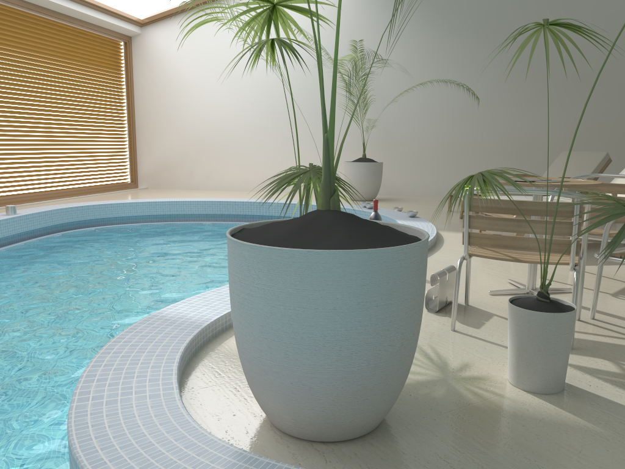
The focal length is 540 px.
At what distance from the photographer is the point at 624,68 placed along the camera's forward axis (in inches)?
344

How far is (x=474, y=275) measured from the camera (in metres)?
3.93

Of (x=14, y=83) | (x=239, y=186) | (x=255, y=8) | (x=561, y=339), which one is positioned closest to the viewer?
(x=561, y=339)

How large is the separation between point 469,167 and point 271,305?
28.3 ft

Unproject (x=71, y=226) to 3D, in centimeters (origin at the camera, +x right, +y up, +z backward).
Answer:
(-331, 11, -741)

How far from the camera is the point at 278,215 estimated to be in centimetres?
804

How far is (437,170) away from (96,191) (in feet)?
20.4

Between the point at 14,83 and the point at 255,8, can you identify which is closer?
the point at 255,8

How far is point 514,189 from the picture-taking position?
8.24 ft

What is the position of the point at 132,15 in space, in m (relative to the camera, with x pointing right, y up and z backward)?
(-3.45, 4.19, -10.36)

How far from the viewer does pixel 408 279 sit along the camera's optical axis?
1577 millimetres

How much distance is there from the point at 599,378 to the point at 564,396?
266 millimetres

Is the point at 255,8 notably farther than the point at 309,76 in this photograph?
No

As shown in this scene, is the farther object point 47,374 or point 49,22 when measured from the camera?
point 49,22

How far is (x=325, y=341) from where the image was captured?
4.98 ft

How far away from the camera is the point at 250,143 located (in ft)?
34.4

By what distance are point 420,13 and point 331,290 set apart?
355 inches

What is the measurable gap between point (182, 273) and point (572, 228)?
11.4 ft

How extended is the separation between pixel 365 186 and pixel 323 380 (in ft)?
24.5

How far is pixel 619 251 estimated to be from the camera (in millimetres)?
3088

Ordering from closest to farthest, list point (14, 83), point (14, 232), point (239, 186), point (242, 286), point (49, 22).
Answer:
point (242, 286) < point (14, 232) < point (14, 83) < point (49, 22) < point (239, 186)

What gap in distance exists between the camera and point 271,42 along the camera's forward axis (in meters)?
2.48

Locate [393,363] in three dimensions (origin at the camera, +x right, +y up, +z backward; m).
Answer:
(0.24, -0.38, -1.61)
